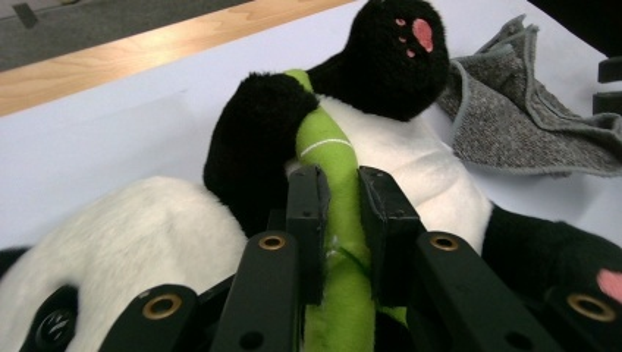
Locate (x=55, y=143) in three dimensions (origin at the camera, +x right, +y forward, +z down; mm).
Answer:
(-180, 222, -23)

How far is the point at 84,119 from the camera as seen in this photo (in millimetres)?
235

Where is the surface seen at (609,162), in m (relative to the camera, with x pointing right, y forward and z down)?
(0.227, 0.240, -0.011)

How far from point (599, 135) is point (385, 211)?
26.8 cm

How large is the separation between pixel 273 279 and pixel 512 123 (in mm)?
272

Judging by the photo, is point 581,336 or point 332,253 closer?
point 581,336

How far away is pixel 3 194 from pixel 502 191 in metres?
0.36

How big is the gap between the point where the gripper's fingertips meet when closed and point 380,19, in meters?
0.09

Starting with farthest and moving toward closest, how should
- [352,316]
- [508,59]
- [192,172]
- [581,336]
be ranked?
1. [508,59]
2. [192,172]
3. [352,316]
4. [581,336]

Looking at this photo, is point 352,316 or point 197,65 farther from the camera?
point 197,65

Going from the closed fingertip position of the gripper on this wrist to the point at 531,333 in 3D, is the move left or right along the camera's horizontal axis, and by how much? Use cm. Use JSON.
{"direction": "right", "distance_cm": 2.5}

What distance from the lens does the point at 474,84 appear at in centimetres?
26.5

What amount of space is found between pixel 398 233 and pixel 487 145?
0.729 feet

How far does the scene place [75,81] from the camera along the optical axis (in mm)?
273

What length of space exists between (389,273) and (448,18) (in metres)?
0.39

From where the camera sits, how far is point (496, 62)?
0.877ft

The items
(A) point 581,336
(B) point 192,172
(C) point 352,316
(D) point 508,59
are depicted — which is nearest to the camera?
(A) point 581,336

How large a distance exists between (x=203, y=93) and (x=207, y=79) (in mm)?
15

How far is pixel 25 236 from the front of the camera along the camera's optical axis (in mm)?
190

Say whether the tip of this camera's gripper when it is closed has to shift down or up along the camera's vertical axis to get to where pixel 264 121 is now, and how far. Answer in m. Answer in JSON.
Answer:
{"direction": "up", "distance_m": 0.030}

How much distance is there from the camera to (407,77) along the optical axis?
14.7 cm

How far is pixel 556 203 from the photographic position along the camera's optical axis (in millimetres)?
267

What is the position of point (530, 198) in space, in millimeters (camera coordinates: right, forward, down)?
(183, 265, 19)

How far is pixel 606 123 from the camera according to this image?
0.26 m

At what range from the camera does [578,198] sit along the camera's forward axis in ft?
0.90

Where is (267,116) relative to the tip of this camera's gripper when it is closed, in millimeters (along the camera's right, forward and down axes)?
(-28, 19, -32)

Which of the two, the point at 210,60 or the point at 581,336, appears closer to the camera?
the point at 581,336
